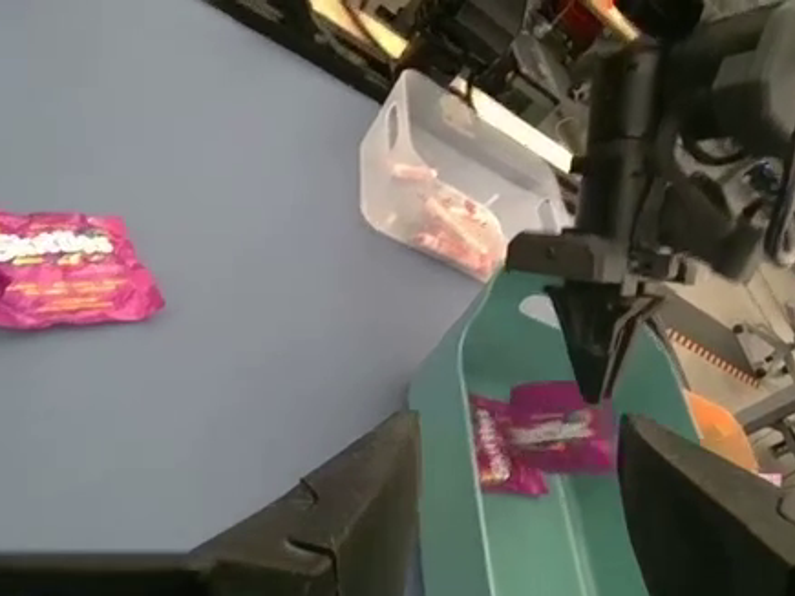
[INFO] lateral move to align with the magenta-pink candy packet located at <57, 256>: left 21.9 centimeters
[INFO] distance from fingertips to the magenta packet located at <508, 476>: 33.2 centimeters
